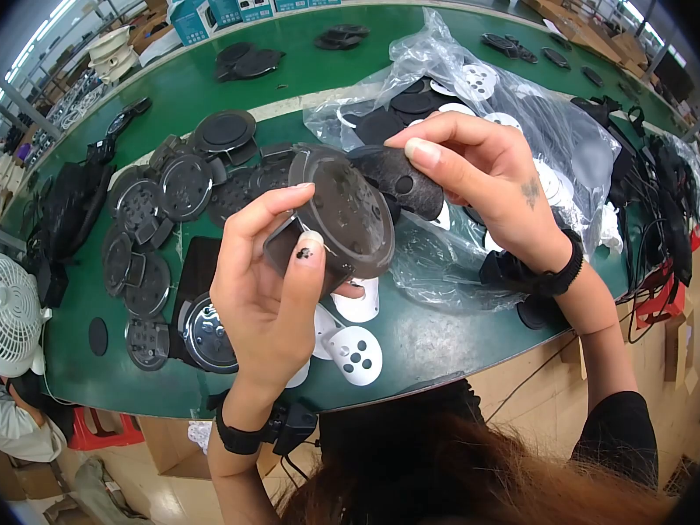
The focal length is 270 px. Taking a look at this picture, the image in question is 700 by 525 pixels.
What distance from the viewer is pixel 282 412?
0.229 meters

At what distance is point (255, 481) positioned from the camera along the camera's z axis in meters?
0.226

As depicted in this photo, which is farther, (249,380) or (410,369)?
(410,369)

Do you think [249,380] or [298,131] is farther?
[298,131]

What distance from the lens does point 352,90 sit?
0.356m

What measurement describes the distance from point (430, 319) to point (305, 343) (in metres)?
0.184

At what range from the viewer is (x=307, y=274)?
0.124 meters

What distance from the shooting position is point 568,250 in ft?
0.504

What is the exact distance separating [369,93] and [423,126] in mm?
280

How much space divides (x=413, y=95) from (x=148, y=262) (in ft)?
1.489

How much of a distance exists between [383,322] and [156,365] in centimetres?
29.4

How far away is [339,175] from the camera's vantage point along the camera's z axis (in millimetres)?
161

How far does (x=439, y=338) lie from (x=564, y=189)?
25.8 cm

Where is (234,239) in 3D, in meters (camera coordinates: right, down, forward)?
(-0.055, -0.011, 0.120)

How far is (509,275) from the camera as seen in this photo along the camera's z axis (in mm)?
215

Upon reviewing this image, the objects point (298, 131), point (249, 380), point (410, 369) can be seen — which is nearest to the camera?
point (249, 380)

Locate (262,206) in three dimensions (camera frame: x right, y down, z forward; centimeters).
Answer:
(-4.0, -2.6, 11.8)

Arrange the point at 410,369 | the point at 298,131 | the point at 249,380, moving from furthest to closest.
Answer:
the point at 298,131, the point at 410,369, the point at 249,380

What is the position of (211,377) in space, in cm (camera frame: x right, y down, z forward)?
(-16.0, 13.4, 26.1)

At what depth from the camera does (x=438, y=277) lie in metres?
0.276

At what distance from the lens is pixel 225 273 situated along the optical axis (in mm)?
123

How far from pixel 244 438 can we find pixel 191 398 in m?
0.122
